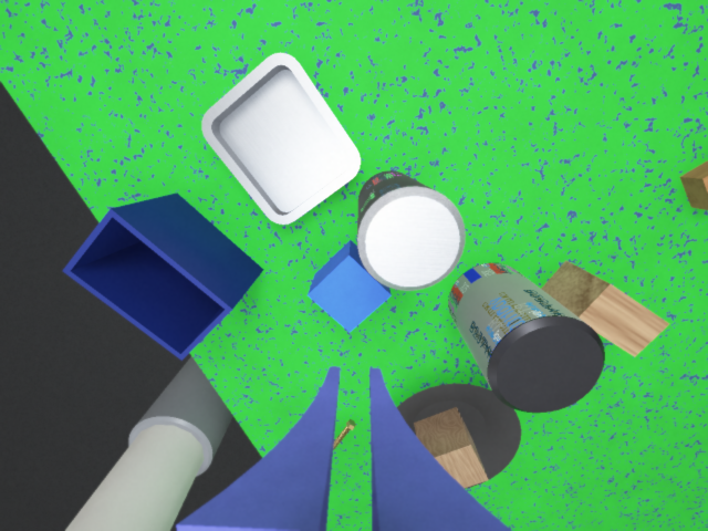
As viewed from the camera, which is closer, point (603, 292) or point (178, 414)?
point (603, 292)

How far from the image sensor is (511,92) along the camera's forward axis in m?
0.26

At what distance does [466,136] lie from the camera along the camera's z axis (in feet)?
0.88

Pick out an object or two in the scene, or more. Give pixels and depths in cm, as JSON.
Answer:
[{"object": "block", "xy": [604, 308], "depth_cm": 25.5}, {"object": "tray", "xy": [281, 139], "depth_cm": 26.9}, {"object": "bin", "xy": [157, 282], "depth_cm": 27.7}, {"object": "cube", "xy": [347, 288], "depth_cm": 26.2}, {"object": "can", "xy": [407, 231], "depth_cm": 15.8}, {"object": "bolt", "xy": [344, 433], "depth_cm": 36.2}]

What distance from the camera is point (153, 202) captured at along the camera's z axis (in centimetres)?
24.9

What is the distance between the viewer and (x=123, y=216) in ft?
0.70

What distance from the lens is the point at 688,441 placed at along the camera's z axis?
369 mm

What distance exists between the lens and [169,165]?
0.916 feet

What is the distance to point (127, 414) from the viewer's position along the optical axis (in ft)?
4.16

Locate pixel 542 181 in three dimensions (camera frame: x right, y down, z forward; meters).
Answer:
(0.158, -0.070, 0.280)

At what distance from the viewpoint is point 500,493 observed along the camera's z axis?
1.308 ft

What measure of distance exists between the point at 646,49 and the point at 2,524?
99.64 inches

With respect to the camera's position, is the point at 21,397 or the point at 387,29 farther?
the point at 21,397

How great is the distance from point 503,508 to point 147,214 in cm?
49.8

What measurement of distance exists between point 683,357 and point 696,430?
0.10 m

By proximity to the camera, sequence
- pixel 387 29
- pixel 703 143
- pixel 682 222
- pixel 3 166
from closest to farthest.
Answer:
pixel 387 29 < pixel 703 143 < pixel 682 222 < pixel 3 166

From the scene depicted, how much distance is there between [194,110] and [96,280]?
14.8 cm

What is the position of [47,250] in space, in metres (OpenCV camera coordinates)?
(-0.973, -0.047, 1.056)
